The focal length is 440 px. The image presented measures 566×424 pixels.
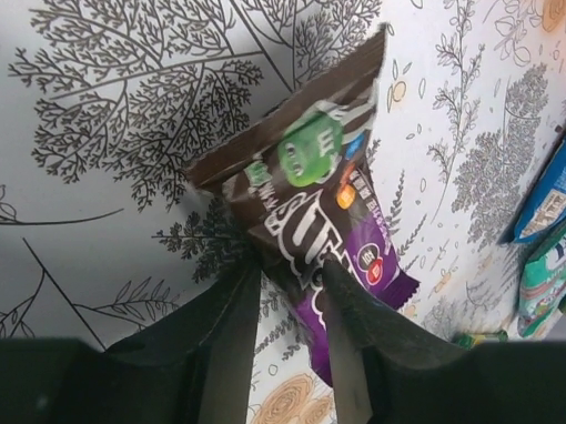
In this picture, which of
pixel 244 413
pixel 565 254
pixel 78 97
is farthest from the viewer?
pixel 565 254

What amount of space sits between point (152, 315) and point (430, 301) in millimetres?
203

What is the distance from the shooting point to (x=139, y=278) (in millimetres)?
124

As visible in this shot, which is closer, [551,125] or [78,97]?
[78,97]

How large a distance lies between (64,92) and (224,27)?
1.56 inches

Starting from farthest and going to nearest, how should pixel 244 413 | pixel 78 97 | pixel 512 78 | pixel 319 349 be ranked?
pixel 512 78
pixel 319 349
pixel 244 413
pixel 78 97

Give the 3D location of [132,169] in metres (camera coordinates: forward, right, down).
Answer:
(0.107, -0.037, -0.010)

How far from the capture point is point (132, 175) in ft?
0.35

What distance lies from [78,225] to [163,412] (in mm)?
67

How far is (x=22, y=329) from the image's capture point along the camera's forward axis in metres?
0.11

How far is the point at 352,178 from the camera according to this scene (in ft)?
0.44

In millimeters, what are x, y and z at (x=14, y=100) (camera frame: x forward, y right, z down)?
(85, -52, -22)

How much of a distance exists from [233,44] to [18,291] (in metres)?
0.08

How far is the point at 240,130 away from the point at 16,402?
9.8 cm

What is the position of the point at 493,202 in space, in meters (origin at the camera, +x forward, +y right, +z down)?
(0.270, 0.133, -0.006)

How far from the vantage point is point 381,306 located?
0.10 meters

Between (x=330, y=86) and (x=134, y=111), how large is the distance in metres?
0.04

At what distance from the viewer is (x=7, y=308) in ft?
0.34

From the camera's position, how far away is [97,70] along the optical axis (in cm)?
9.2

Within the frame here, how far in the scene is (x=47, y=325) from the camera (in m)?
0.11

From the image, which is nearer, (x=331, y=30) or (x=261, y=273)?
(x=331, y=30)

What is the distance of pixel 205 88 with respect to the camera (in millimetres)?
109

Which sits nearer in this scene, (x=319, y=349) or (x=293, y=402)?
(x=319, y=349)
